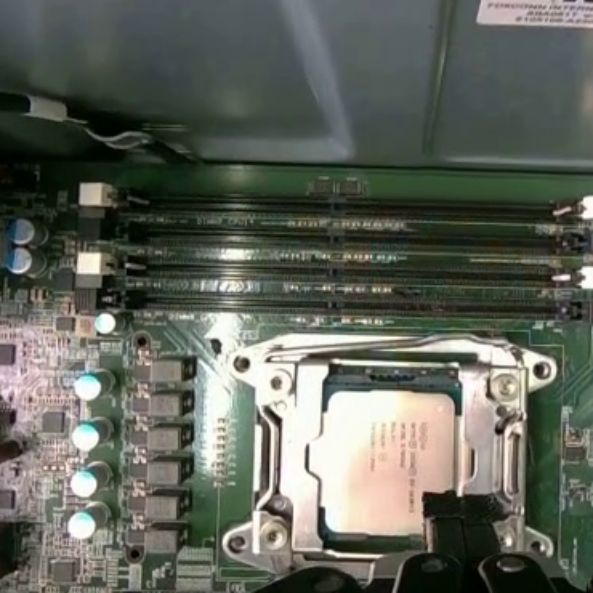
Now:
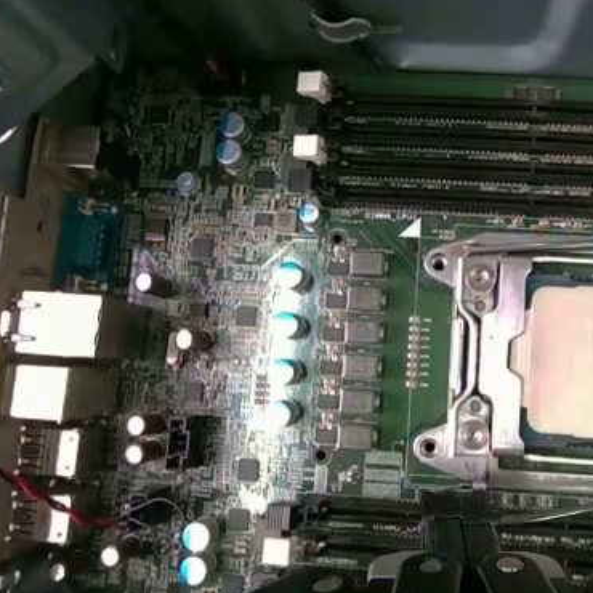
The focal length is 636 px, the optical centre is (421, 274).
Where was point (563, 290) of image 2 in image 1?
[358, 394]
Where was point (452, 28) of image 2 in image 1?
[238, 132]
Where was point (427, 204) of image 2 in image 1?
[230, 304]
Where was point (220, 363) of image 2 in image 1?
[29, 469]
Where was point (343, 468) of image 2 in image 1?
[157, 566]
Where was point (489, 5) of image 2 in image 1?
[264, 120]
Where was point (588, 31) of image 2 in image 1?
[371, 141]
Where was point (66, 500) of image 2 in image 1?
out of view
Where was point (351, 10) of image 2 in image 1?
[130, 118]
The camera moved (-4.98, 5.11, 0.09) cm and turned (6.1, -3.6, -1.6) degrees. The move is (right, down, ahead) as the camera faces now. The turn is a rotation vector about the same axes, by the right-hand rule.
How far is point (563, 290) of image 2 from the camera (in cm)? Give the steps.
Match in image 1: (358, 394)
Lens distortion: small
Corrected for the turn = (358, 394) rotated by (-6.1, 3.6, 1.6) degrees = (393, 464)
Parallax in y = 464 - 290 = 174 px
Pixels from centre = 464 - 274 = 190 px
Depth = (focal length · move down - pixels from centre · move ahead) / parallax = (636 · 5.11 - 190 · 0.09) / 174 = (3249.96 - 17.1) / 174 = 3232.86 / 174 = 18.6 cm
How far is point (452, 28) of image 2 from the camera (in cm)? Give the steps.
Match in image 1: (238, 132)
Lens distortion: small
Corrected for the turn = (238, 132) rotated by (-6.1, 3.6, 1.6) degrees = (286, 199)
Parallax in y = 199 - 28 = 171 px
Pixels from centre = 199 - 274 = -75 px
Depth = (focal length · move down - pixels from centre · move ahead) / parallax = (636 · 5.11 - (-75) · 0.09) / 171 = (3249.96 - (-6.75)) / 171 = 3256.71 / 171 = 19.0 cm
